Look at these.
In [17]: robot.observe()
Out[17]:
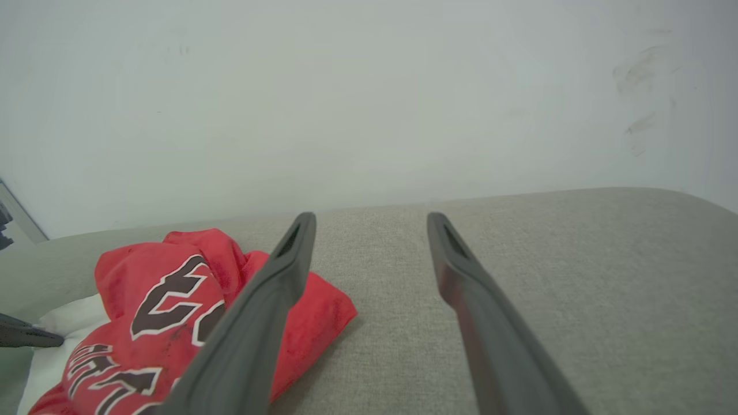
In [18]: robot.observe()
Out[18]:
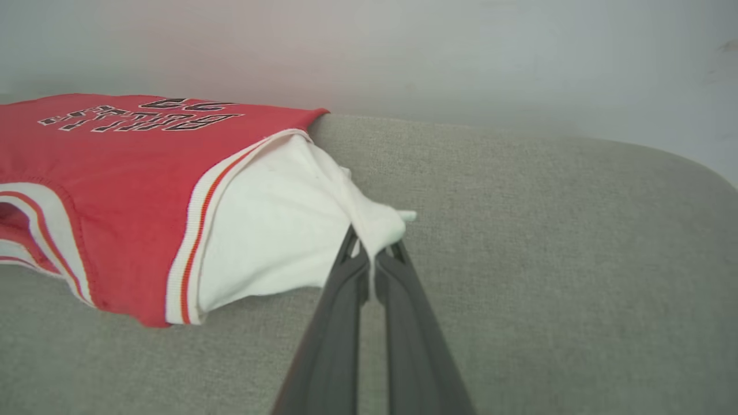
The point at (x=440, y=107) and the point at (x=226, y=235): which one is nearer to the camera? the point at (x=226, y=235)
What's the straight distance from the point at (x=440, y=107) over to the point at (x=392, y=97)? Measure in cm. 7.5 cm
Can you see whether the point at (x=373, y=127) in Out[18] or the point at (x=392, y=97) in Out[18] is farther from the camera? the point at (x=392, y=97) in Out[18]
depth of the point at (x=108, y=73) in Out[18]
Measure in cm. 41.9 cm
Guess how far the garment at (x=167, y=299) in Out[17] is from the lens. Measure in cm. 16.9 cm
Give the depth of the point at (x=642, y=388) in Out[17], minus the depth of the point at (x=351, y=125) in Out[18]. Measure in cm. -11.3 cm
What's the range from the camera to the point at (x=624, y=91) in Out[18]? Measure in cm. 36.5 cm
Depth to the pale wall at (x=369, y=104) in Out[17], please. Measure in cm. 48.5 cm
